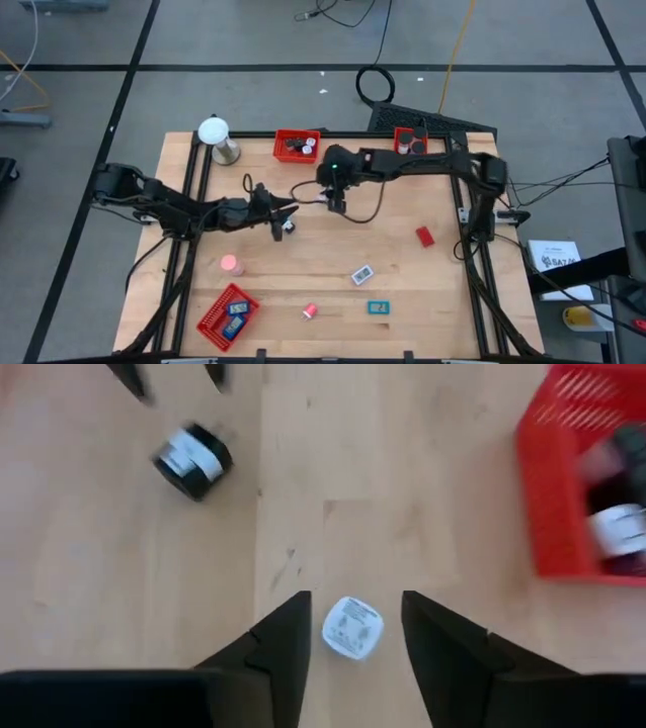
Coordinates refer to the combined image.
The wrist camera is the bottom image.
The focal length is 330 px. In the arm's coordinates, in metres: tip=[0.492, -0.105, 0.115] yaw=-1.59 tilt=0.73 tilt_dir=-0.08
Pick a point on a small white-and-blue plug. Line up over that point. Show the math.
Small white-and-blue plug: pixel (352, 628)
Going straight down, the gripper lands at: (337, 629)
Gap right in the picture: about 0.008 m
Gap up in the picture: about 0.000 m
Picture right, in the arm's axes = (cos(yaw), sin(yaw)) = (cos(-1.59), sin(-1.59)) = (-0.019, -1.000)
Picture up, in the arm's axes = (-sin(yaw), cos(yaw)) = (1.000, -0.019)
Move = gap right * picture right + gap up * picture up = 0.008 * (-0.019, -1.000) + 0.000 * (1.000, -0.019) = (0.000, -0.008) m
New position = tip + move = (0.492, -0.105) + (0.000, -0.008) = (0.492, -0.113) m
Distance to move = sqrt(0.000^2 + (-0.008)^2) = 0.008 m
Lined up to begin with (within 0.02 m)? 0.008 < 0.02, so yes
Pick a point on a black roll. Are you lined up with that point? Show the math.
Black roll: pixel (193, 461)
Going straight down, the gripper lands at: (337, 629)
Gap right in the picture: about -0.089 m
Gap up in the picture: about 0.099 m
Picture right, in the arm's axes = (cos(yaw), sin(yaw)) = (cos(-1.59), sin(-1.59)) = (-0.019, -1.000)
Picture up, in the arm's axes = (-sin(yaw), cos(yaw)) = (1.000, -0.019)
Move = gap right * picture right + gap up * picture up = -0.089 * (-0.019, -1.000) + 0.099 * (1.000, -0.019) = (0.101, 0.087) m
New position = tip + move = (0.492, -0.105) + (0.101, 0.087) = (0.593, -0.018) m
Distance to move = sqrt(0.101^2 + 0.087^2) = 0.133 m
Lined up (within 0.02 m)? 0.133 >= 0.02, so no
